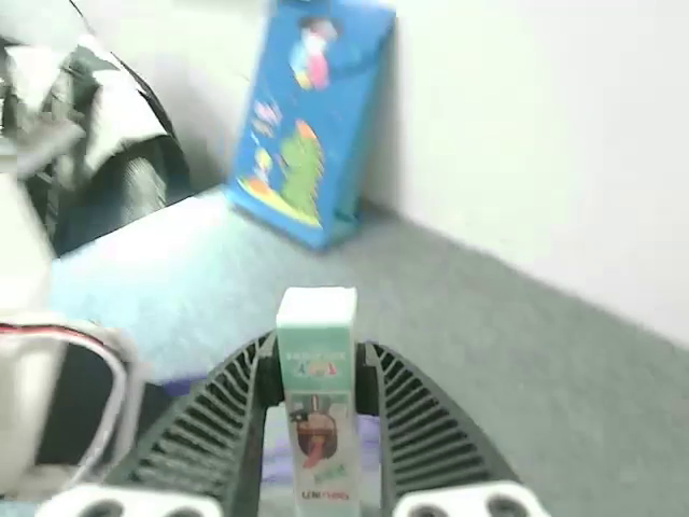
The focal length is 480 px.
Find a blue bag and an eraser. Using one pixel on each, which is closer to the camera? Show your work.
Blue bag: pixel (313, 120), depth ≈ 57.4 cm
Eraser: pixel (314, 400), depth ≈ 12.3 cm
Depths: 12.3 < 57.4
Answer: eraser
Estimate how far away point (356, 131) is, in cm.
54.1
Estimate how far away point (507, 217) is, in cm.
52.4
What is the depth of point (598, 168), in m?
0.436
